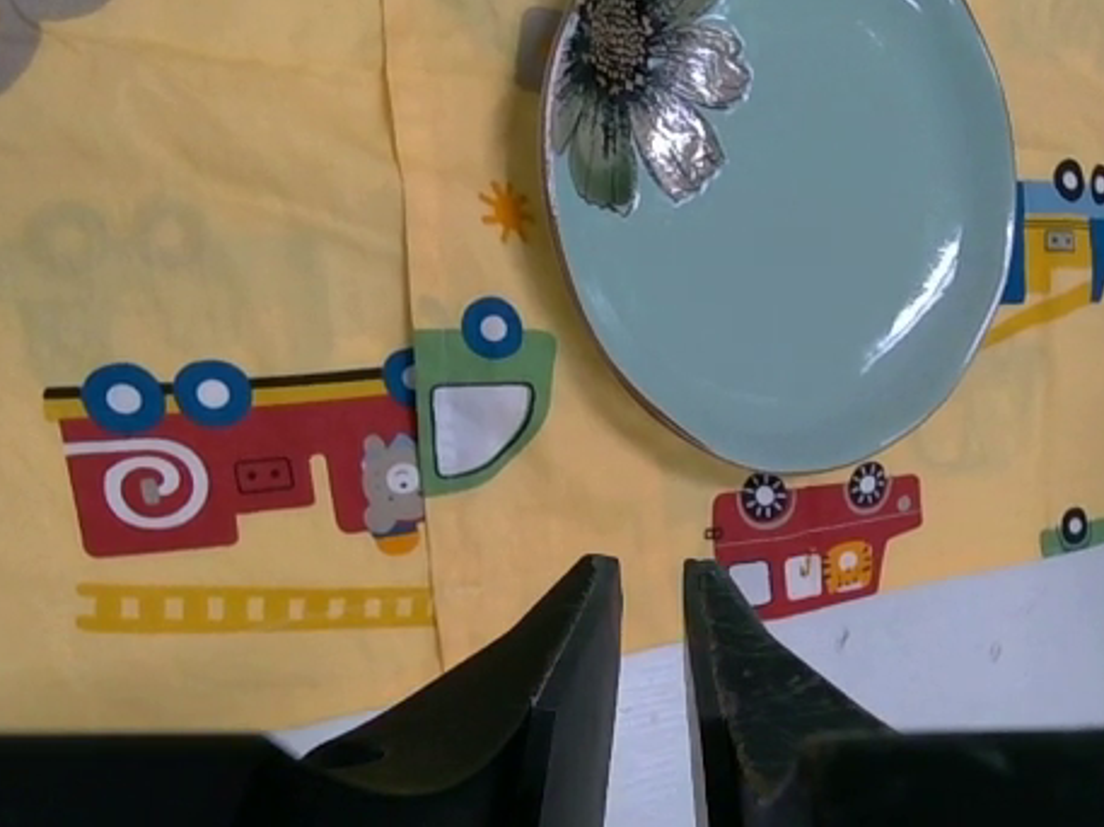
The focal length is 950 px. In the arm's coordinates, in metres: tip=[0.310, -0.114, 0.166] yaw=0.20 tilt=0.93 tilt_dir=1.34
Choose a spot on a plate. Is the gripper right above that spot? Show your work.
Plate: at (798, 194)
Where the gripper would land: (411, 495)
Error right in the image ~ 0.136 m
Error up in the image ~ 0.101 m
Image right, in the arm's axes = (cos(yaw), sin(yaw)) = (cos(0.20), sin(0.20)) = (0.980, 0.199)
Image up, in the arm's axes = (-sin(yaw), cos(yaw)) = (-0.199, 0.980)
Move = error right * image right + error up * image up = 0.136 * (0.980, 0.199) + 0.101 * (-0.199, 0.980) = (0.113, 0.126) m
New position = tip + move = (0.310, -0.114) + (0.113, 0.126) = (0.423, 0.012) m
Distance to move = sqrt(0.113**2 + 0.126**2) = 0.169 m
Lined up (within 0.02 m)? 0.169 >= 0.02, so no
